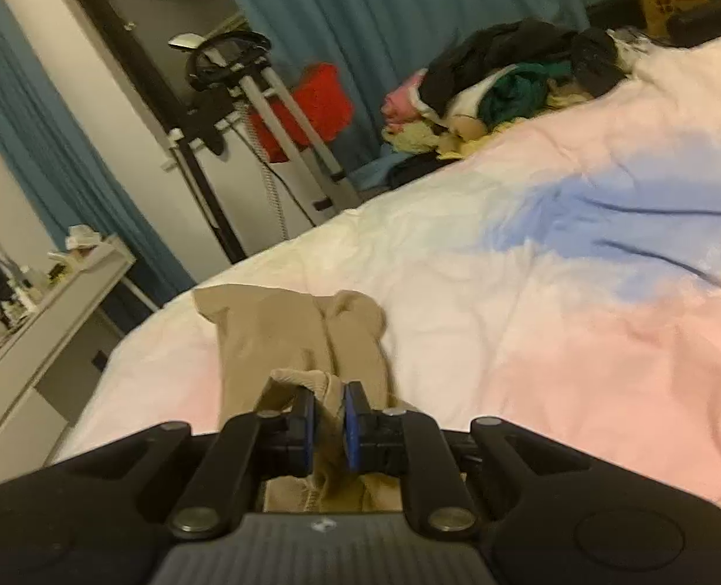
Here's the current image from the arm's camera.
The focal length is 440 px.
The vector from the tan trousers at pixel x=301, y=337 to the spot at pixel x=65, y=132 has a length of 185 cm.
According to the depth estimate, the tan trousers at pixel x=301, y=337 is 39 cm from the camera.
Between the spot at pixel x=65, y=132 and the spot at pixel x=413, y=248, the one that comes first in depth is the spot at pixel x=413, y=248.
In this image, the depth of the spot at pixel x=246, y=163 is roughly 169 cm.
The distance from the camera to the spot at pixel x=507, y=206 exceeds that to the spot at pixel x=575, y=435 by 23 cm.
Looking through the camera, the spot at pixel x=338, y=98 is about 117 cm away.
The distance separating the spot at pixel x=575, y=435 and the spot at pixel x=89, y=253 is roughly 198 cm.
